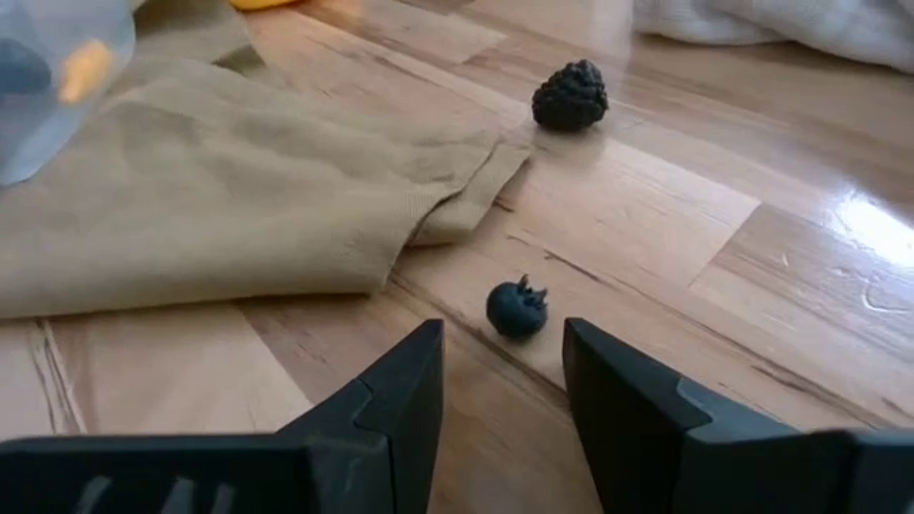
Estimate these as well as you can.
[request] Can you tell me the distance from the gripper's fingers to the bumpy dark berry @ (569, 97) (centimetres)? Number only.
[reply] 9.6
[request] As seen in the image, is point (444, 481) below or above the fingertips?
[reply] below
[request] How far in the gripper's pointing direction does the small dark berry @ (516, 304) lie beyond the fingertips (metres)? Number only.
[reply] 0.006
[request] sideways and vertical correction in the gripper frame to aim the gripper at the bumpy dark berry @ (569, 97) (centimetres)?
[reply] right 2.5 / up 5.1
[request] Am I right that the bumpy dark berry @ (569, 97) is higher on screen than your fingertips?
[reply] yes
